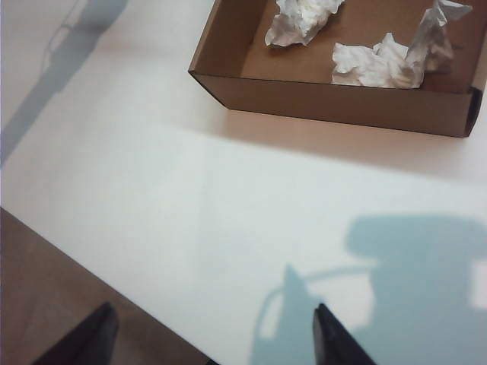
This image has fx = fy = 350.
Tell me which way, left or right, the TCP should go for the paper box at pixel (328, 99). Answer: right
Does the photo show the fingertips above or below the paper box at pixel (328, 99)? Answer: below
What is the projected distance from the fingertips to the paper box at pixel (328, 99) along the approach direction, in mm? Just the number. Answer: 177
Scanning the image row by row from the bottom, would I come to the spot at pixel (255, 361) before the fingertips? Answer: yes
